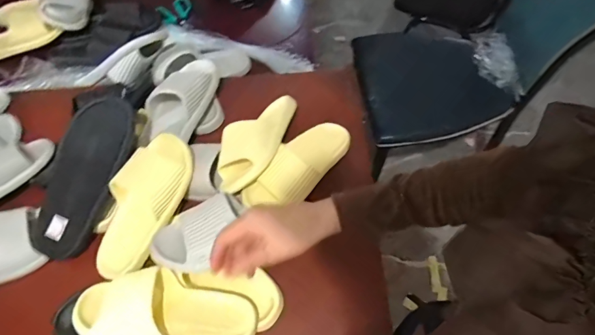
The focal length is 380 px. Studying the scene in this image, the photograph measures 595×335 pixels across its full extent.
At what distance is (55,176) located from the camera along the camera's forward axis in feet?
2.133

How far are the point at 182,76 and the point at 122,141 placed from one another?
0.654ft

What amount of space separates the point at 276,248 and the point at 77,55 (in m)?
0.879

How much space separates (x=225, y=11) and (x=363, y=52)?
26.37 inches

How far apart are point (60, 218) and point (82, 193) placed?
5.5 centimetres

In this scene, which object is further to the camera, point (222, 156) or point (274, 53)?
point (274, 53)

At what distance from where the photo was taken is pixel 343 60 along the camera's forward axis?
80.46 inches

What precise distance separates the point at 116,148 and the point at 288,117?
0.305m

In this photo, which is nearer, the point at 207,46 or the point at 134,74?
the point at 134,74

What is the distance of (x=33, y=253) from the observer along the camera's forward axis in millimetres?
642

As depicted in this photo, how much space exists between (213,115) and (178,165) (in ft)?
0.541

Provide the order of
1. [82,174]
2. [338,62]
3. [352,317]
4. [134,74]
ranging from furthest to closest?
[338,62] > [134,74] > [82,174] > [352,317]

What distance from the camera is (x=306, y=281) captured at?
24.36 inches

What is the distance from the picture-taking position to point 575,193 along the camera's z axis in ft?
0.845

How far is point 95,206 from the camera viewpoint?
651mm

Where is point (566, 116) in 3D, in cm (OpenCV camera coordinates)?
(23.5, -4.5, 33.1)

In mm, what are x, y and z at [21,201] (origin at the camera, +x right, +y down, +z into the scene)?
(-499, 62, 686)

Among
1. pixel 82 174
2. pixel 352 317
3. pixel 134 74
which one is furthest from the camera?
pixel 134 74

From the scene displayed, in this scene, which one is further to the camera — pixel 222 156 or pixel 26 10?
pixel 26 10

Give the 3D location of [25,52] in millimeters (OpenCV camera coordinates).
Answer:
(-753, -318, 1050)

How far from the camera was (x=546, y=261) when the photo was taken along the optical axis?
0.245 m

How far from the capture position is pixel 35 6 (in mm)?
1025

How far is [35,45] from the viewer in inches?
40.75
